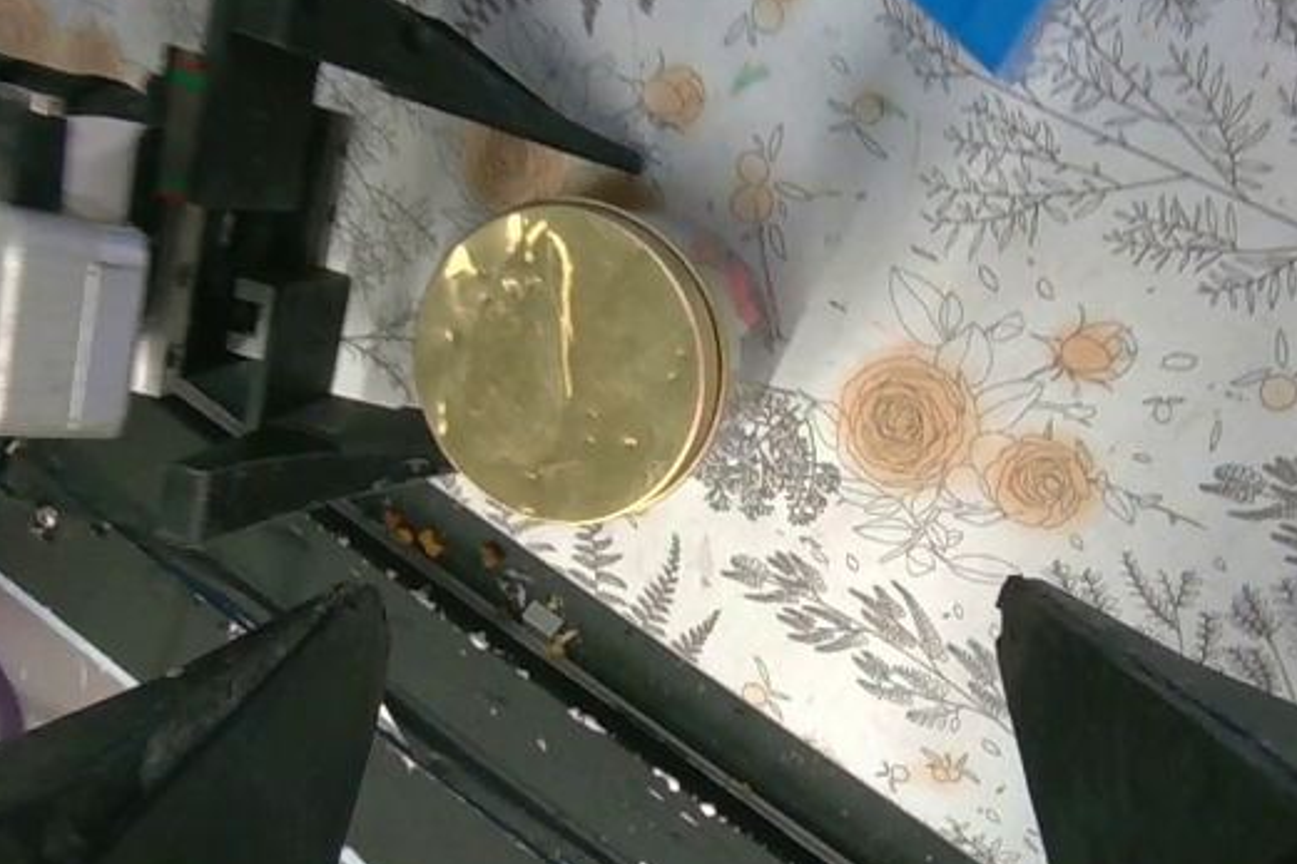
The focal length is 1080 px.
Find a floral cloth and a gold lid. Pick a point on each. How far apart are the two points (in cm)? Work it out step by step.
Floral cloth: pixel (1091, 267), depth ~ 28.7 cm
Gold lid: pixel (571, 367), depth ~ 27.1 cm
Offset across the image ~ 14.0 cm
Depth offset = 28.7 - 27.1 = 1.6 cm
Straight-line distance = sqrt(offset across the image**2 + depth offset**2) = sqrt(14.0**2 + 1.6**2) = 14.1 cm
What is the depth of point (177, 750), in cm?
9.1
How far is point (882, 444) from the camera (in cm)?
31.9
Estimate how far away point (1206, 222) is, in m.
0.28
